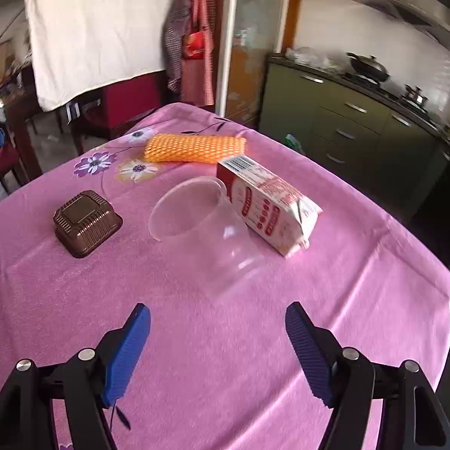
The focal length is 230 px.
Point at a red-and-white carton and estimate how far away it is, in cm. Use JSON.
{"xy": [270, 203], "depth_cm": 20.8}
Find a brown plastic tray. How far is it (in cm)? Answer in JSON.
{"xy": [86, 222], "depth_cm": 20.8}
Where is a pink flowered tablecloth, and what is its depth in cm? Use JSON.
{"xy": [217, 379], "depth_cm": 15.6}
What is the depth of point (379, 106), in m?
0.991
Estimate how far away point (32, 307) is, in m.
0.172
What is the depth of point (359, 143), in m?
1.253
